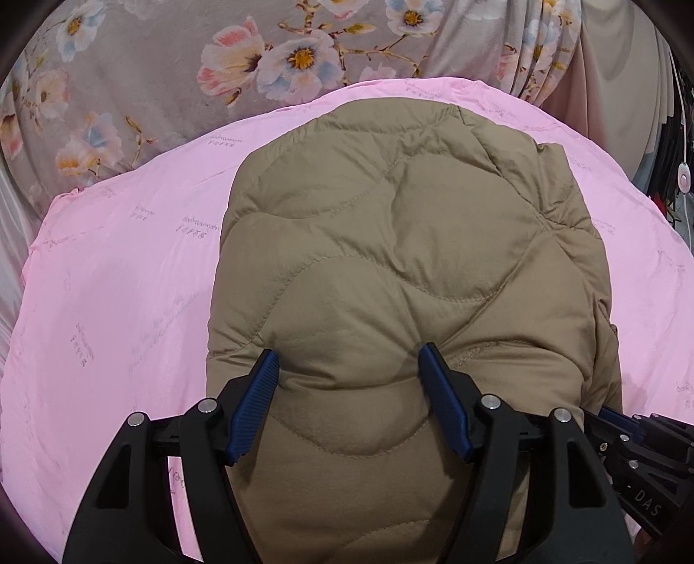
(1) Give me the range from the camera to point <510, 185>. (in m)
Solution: 0.134 m
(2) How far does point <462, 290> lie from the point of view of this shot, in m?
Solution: 0.115 m
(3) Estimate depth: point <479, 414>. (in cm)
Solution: 6.6 cm
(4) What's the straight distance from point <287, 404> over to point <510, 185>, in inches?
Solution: 6.8 in
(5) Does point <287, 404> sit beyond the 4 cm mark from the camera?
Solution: yes
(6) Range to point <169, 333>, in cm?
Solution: 20.5 cm
